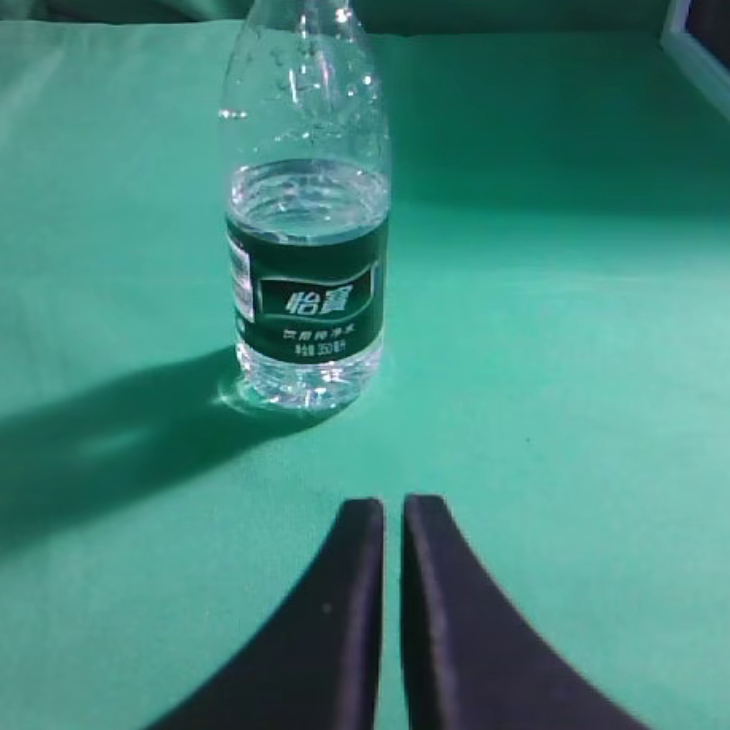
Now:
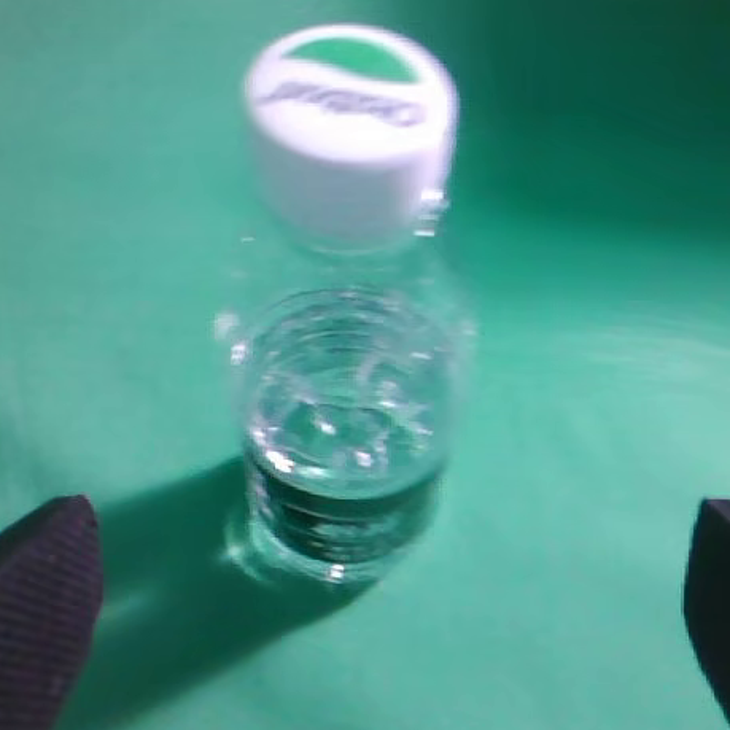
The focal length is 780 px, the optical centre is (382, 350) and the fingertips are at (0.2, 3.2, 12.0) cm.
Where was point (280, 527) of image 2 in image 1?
[260, 324]
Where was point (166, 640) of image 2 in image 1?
[169, 448]
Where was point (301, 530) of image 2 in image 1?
[277, 315]
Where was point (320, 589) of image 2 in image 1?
[295, 417]
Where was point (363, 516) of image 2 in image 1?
[322, 279]
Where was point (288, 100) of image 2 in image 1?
out of view
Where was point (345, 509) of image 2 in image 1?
[309, 267]
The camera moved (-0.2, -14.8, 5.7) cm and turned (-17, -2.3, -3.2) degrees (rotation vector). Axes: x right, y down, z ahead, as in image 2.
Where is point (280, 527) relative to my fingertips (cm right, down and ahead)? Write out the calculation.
Match in image 1: (260, 324)
Lens distortion: small
With the camera's turn undone = (260, 324) rotated by (17, 2.3, 3.2) degrees = (294, 77)
Disparity in y = 77 - 527 = -450 px
Pixels from centre = 77 - 350 = -273 px
Depth = (focal length * move down - pixels from centre * move ahead) / disparity = (780 * (-14.8) - (-273) * 5.7) / (-450) = (-11544 - (-1556.1)) / (-450) = -9987.9 / (-450) = 22.2 cm
Right of the camera = (x - centre x) * depth / focal length = (280 - 382) * 22.2 / 780 = -2.9 cm
Down from the camera = (y - centre y) * depth / focal length = (527 - 350) * 22.2 / 780 = 5.0 cm
Offset = (right, down, depth) - fingertips = (-2.9, 5.0, 22.2) - (0.2, 3.2, 12.0) = (-3.1, 1.8, 10.2) cm
If I closed now, would that point be between the fingertips? no
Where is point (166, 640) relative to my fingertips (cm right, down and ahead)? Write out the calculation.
Match in image 1: (169, 448)
Lens distortion: small
With the camera's turn undone = (169, 448) rotated by (17, 2.3, 3.2) degrees = (202, 204)
Disparity in y = 204 - 640 = -436 px
Pixels from centre = 204 - 350 = -146 px
Depth = (focal length * move down - pixels from centre * move ahead) / disparity = (780 * (-14.8) - (-146) * 5.7) / (-436) = (-11544 - (-832.2)) / (-436) = -10711.8 / (-436) = 24.6 cm
Right of the camera = (x - centre x) * depth / focal length = (166 - 382) * 24.6 / 780 = -6.8 cm
Down from the camera = (y - centre y) * depth / focal length = (640 - 350) * 24.6 / 780 = 9.1 cm
Offset = (right, down, depth) - fingertips = (-6.8, 9.1, 24.6) - (0.2, 3.2, 12.0) = (-7.0, 5.9, 12.6) cm
If I closed now, would that point be between the fingertips? no
